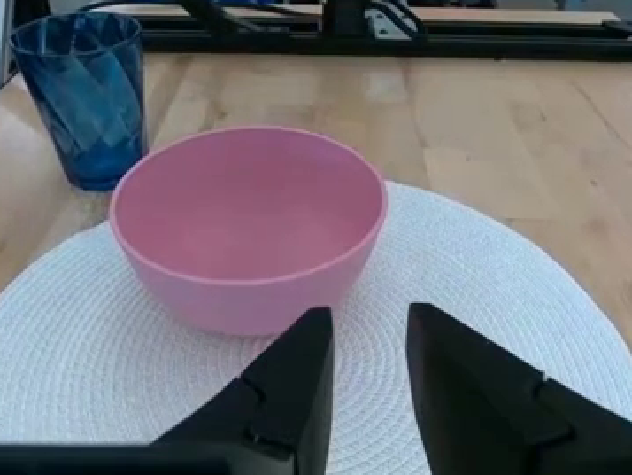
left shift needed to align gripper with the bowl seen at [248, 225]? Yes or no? Yes.
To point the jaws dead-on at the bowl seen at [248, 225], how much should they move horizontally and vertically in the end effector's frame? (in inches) Move the gripper 2.1 inches to the left and 3.1 inches down.
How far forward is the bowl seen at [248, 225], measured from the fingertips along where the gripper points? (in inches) It's 10.6 inches.
